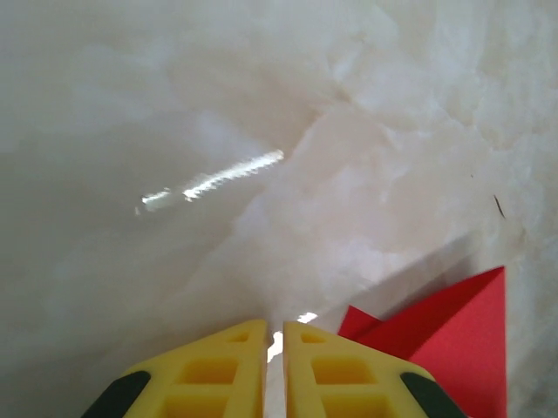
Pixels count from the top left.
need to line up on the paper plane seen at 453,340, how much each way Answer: right 2.3 inches, down 0.6 inches
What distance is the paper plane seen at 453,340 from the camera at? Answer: 4.4 inches
